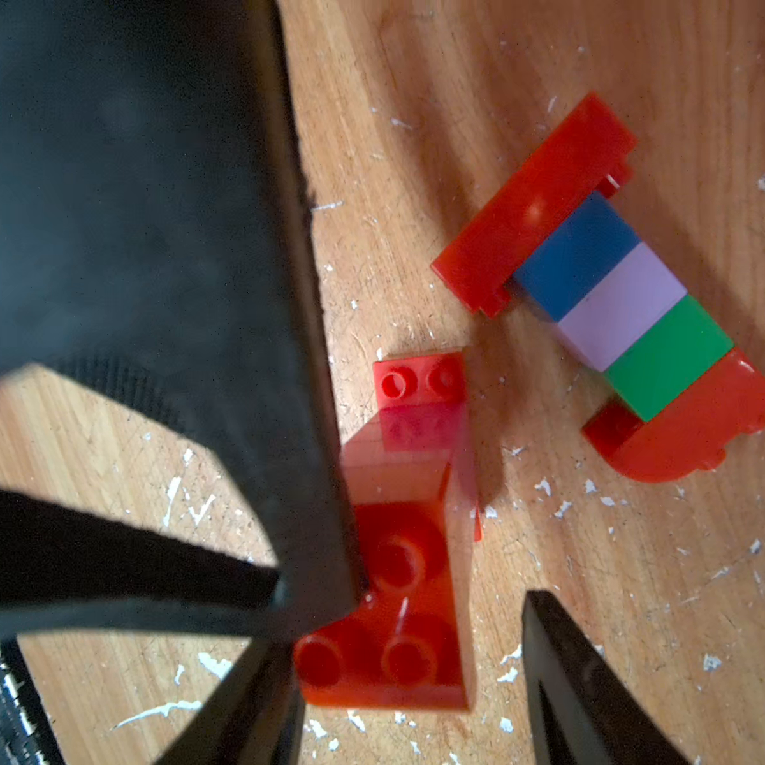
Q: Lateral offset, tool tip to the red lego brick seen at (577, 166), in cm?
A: right 4.4 cm
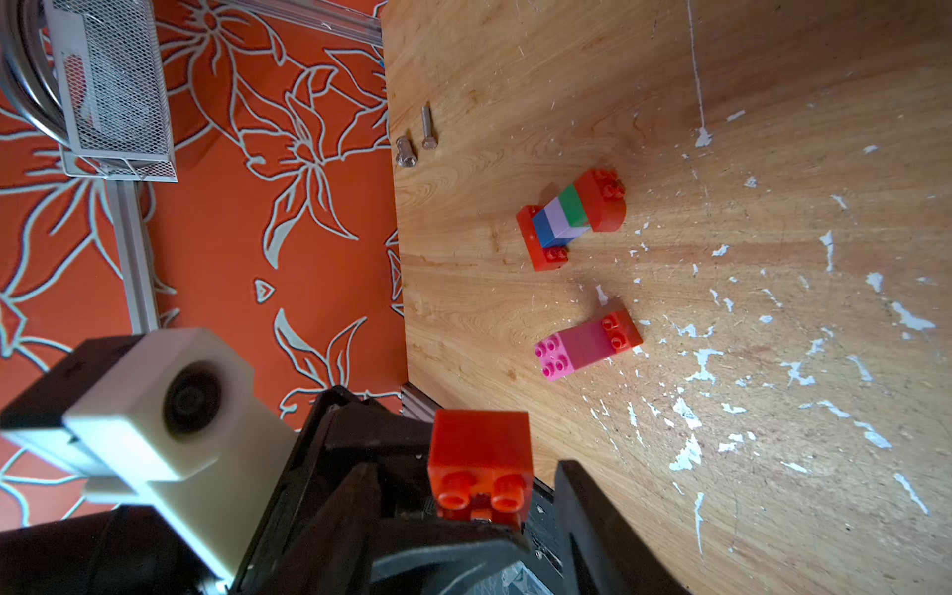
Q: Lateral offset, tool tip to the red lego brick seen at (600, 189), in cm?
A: right 11.1 cm
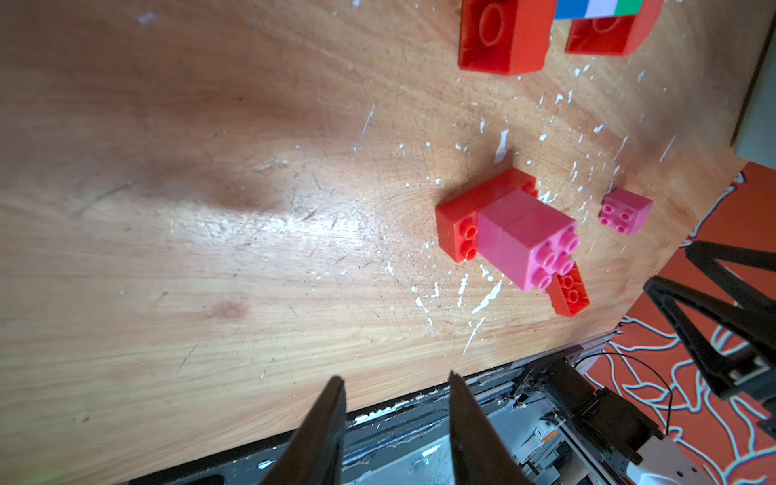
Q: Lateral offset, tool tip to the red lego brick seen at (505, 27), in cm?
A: right 4.2 cm
